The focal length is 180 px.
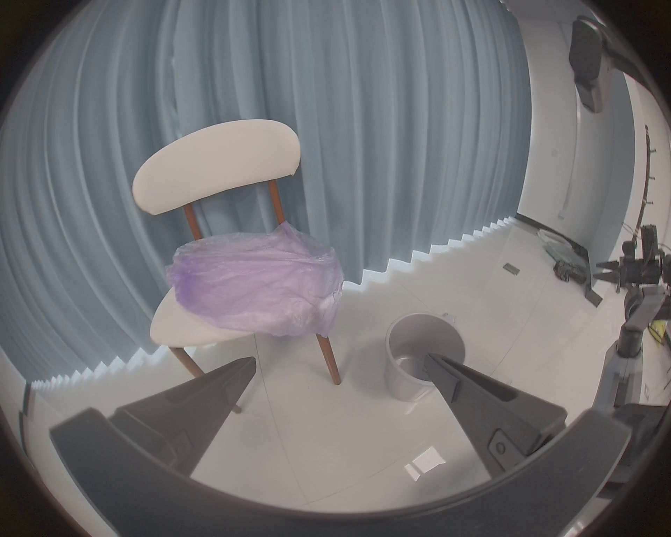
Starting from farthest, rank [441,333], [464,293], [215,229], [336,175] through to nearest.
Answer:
[464,293] → [336,175] → [215,229] → [441,333]

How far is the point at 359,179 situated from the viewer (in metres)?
0.66

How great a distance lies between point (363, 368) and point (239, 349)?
0.53 meters

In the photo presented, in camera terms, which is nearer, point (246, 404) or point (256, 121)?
point (256, 121)

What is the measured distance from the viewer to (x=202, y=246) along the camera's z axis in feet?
1.26

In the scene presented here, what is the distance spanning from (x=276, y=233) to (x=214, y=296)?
27.2cm

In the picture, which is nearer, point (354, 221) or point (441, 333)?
point (441, 333)

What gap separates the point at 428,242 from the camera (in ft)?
3.63

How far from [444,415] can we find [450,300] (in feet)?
1.87

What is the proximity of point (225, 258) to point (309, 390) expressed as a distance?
51.7 cm

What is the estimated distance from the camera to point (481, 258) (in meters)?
1.10

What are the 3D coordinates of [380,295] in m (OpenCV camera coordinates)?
(0.235, 0.138, 0.921)

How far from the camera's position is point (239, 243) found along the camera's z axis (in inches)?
17.43

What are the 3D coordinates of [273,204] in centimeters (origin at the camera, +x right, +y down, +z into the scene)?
(-21.4, -22.5, 59.1)

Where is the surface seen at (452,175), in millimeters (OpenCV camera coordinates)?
(726, -577, 919)

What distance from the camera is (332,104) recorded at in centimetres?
51.5

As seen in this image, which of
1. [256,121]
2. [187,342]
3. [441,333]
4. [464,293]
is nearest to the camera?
[187,342]

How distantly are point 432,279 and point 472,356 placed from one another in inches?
19.61

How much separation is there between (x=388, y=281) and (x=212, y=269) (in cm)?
87.8

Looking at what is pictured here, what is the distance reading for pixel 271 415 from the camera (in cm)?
48.5

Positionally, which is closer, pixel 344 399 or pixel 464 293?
pixel 344 399

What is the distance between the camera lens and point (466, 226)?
125.8 centimetres

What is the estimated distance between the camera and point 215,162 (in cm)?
41.5
